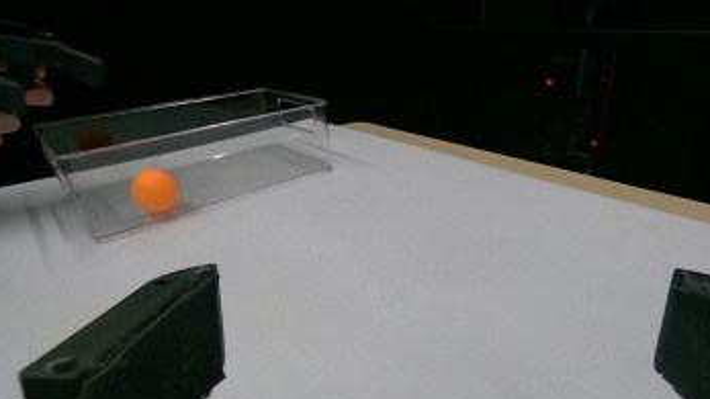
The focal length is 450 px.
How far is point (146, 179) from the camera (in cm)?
39.2
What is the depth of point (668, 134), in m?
1.387
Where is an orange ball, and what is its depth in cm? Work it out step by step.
Location: (154, 191)
Endpoints: (155, 168), (155, 211)
Span in pixels = 211 - 168 = 43 px
Physical span: about 4.0 cm
Depth = focal length * physical span / span in pixels = 450 * 4.0 / 43 = 41.9 cm
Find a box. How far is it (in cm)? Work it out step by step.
Location: (154, 160)
Endpoints: (63, 183), (327, 140)
Span in pixels = sqrt((327 - 63)^2 + (183 - 140)^2) = 267 px
Physical span: about 25.2 cm
Depth = focal length * physical span / span in pixels = 450 * 25.2 / 267 = 42.5 cm
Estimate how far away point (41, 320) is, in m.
0.294
